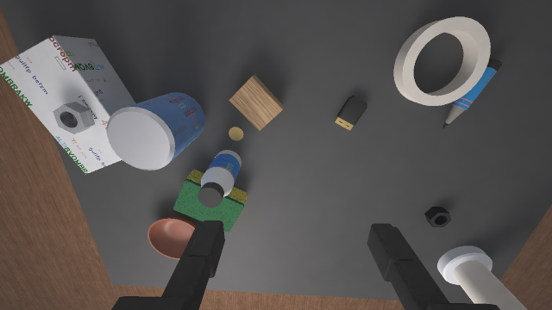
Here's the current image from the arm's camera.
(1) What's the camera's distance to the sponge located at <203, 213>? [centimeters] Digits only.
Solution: 36.2
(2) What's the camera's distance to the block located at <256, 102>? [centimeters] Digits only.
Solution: 29.2
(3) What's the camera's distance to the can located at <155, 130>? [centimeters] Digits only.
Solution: 22.9
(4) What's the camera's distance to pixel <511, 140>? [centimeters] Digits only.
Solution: 33.5
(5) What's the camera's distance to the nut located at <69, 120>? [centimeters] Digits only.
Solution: 27.2
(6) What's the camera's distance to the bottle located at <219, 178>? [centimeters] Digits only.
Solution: 28.4
